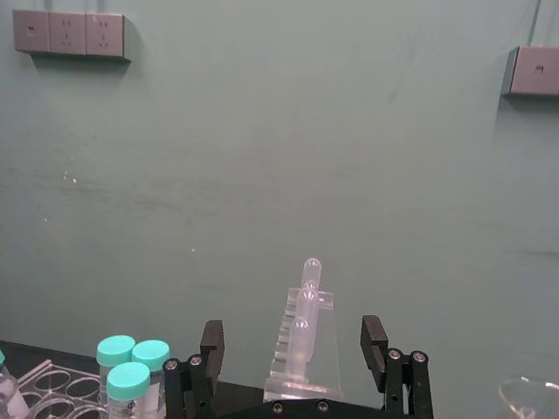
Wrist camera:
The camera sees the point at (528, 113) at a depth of 67cm.
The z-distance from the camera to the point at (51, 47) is 77cm.
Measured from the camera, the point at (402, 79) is 70cm away.
